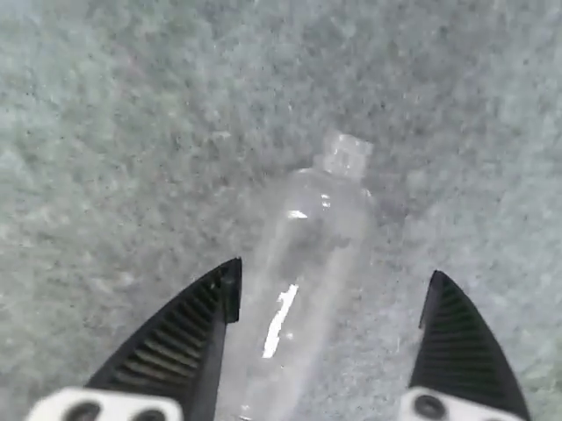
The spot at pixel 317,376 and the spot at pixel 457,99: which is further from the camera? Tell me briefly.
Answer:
The farther one is the spot at pixel 317,376.
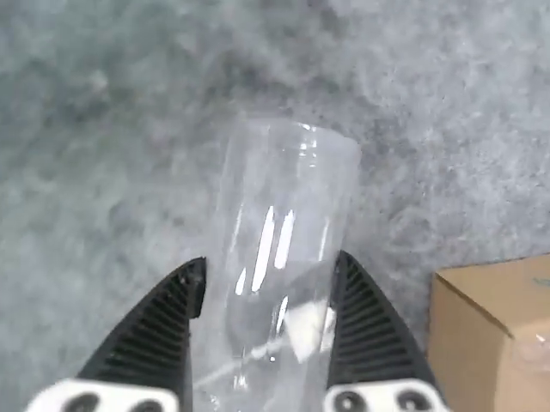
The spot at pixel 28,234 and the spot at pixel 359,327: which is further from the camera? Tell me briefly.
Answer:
The farther one is the spot at pixel 28,234.
